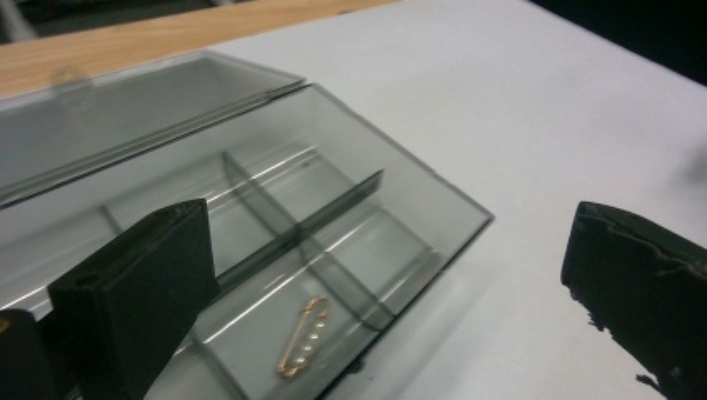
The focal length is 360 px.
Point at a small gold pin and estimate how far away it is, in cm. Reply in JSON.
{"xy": [304, 335], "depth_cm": 15.7}
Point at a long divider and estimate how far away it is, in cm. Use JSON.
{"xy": [309, 220], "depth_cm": 18.1}
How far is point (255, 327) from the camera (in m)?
0.15
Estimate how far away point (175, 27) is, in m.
0.32
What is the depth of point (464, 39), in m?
0.39
